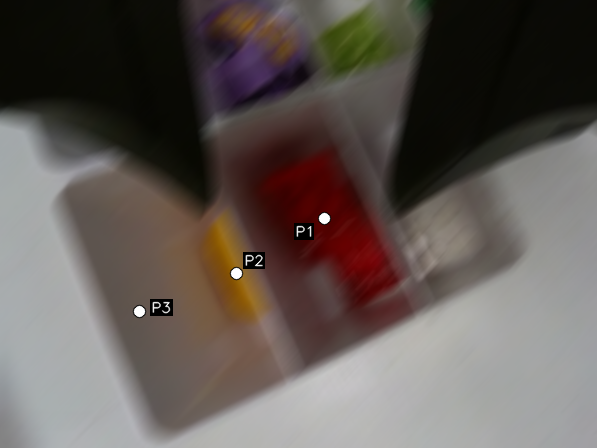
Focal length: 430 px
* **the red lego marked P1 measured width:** 4 cm
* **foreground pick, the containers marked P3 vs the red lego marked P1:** the containers
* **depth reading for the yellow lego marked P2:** 23 cm
